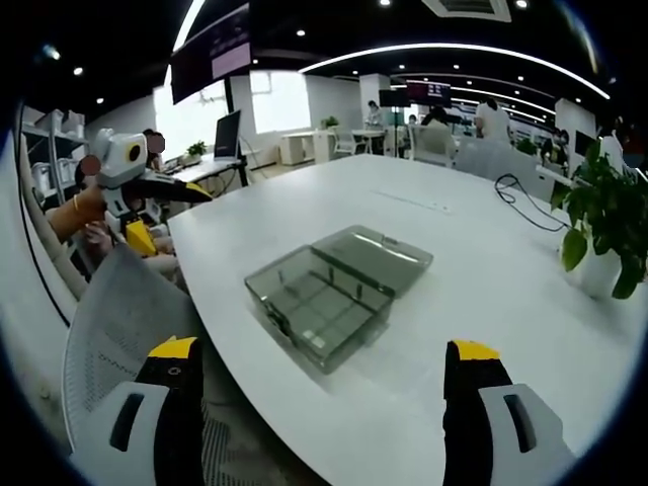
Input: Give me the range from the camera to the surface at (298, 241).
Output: 43.2 cm
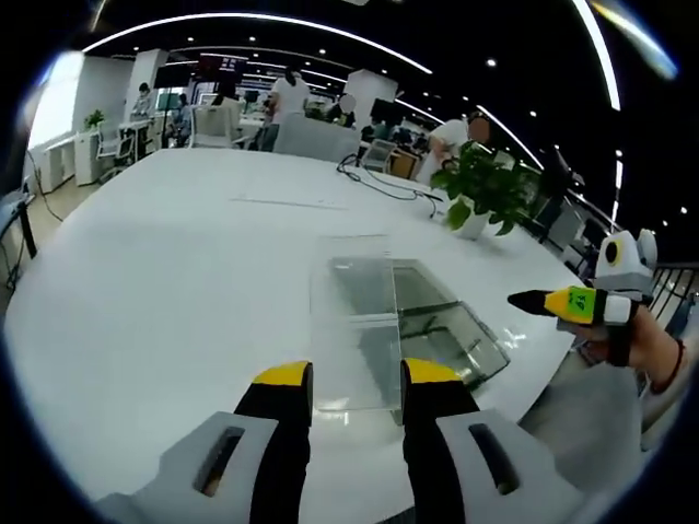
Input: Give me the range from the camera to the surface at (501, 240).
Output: 90.0 cm
